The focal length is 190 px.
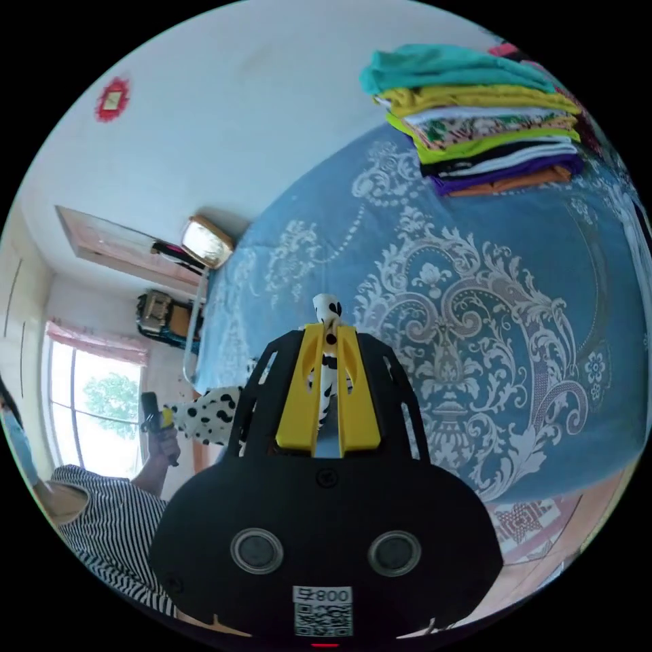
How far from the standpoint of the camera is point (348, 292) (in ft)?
1.525

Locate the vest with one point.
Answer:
(327, 314)

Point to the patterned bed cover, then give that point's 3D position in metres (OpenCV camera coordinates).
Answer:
(489, 293), at (0.273, -0.065, 0.252)

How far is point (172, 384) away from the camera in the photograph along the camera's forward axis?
3012 millimetres

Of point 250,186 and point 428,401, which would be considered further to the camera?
point 250,186

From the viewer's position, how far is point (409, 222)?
0.381 m

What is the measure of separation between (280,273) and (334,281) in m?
0.315

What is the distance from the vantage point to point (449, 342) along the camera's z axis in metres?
0.287

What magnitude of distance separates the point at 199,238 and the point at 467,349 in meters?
1.756

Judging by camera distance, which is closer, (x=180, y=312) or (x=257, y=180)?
(x=257, y=180)

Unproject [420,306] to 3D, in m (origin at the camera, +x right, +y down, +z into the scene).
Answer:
(0.173, -0.047, 0.336)

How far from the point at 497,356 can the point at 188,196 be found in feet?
5.489

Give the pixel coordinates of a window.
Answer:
(95, 414)

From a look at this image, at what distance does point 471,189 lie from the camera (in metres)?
0.262

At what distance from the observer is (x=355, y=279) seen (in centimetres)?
45.8

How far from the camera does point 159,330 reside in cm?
237.5

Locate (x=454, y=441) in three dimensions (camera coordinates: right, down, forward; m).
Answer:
(0.203, 0.177, 0.237)

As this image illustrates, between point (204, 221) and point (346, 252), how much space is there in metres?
1.251

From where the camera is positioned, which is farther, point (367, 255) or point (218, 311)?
point (218, 311)

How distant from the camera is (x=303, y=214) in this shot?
0.709m
